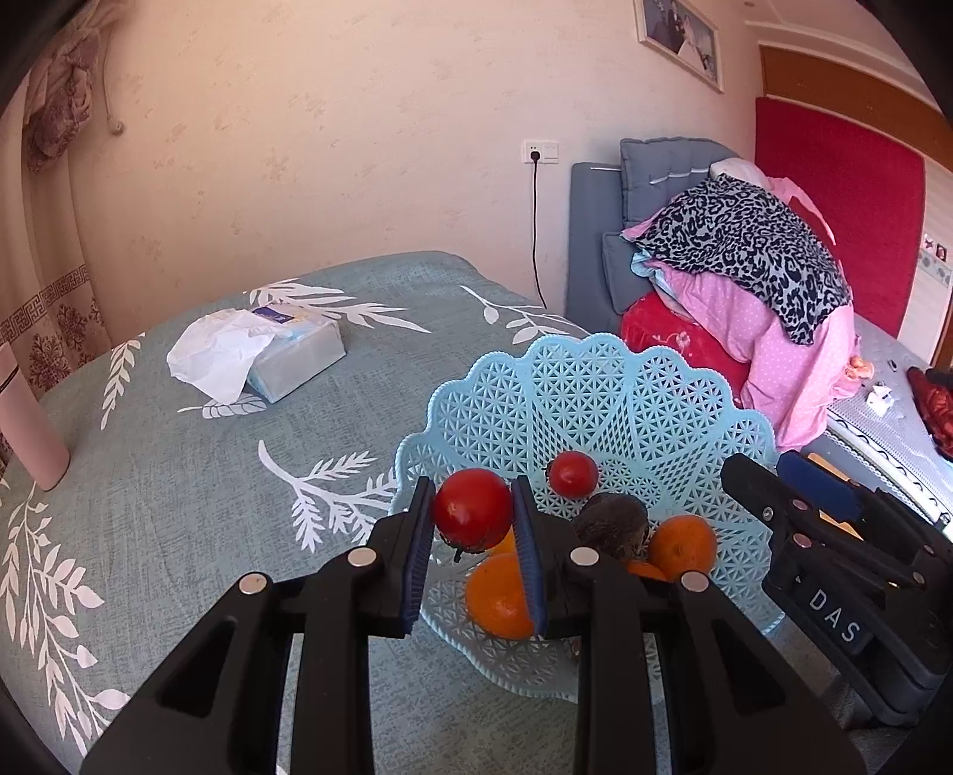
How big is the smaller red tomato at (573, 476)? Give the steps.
True size ≈ 2.8 cm
Endpoints: (573, 450), (573, 499)
Size in pixels = 499 - 450 = 49 px
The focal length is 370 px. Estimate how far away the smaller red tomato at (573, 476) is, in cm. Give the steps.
Distance = focal length · true size / size in pixels = 370 · 2.8 / 49 = 21.1 cm
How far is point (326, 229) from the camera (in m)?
0.92
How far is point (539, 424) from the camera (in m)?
0.23
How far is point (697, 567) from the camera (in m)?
0.14
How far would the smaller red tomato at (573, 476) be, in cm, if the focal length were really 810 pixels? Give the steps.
Distance = focal length · true size / size in pixels = 810 · 2.8 / 49 = 46.3 cm
